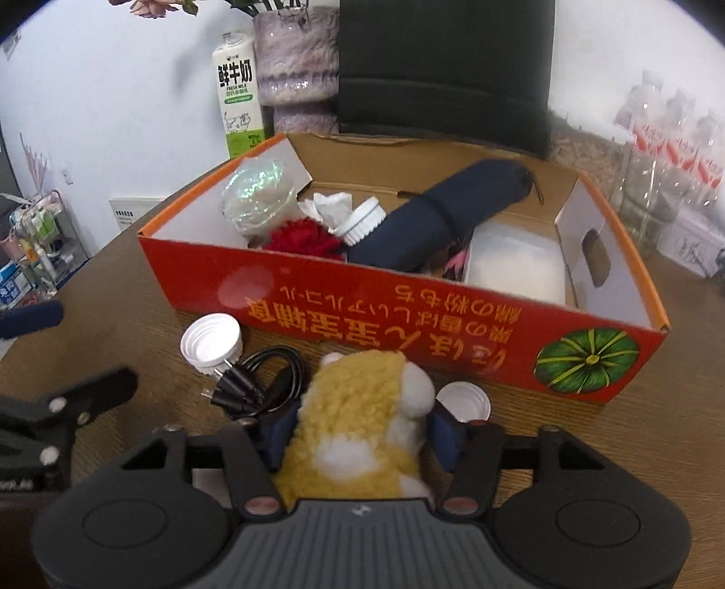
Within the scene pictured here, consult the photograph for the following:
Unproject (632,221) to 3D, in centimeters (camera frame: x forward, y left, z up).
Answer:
(29.6, -32.4, 12.7)

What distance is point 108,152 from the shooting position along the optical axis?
0.742 m

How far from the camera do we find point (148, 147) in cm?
68.0

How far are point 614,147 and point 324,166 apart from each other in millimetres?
350

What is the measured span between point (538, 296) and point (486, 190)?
7.4 centimetres

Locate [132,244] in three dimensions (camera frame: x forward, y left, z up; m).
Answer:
(0.331, 0.280, 0.100)

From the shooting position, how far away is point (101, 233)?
1.091 meters

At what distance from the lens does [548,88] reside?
0.256 meters

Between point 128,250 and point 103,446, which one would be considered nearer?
point 103,446

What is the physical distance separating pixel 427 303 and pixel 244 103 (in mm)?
492

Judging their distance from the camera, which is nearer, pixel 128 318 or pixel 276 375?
pixel 276 375

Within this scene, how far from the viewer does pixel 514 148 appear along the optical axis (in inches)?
13.01

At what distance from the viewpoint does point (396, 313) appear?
168 mm

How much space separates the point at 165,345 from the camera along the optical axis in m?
0.219

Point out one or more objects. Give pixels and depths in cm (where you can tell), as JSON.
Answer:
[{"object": "orange cardboard box", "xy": [408, 326], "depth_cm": 17.3}, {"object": "plush hamster", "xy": [362, 425], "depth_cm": 10.8}, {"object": "coiled black cable", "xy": [263, 381]}]

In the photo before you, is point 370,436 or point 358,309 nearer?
point 370,436

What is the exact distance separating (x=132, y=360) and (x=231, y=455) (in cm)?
19.6

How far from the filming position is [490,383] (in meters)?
0.190
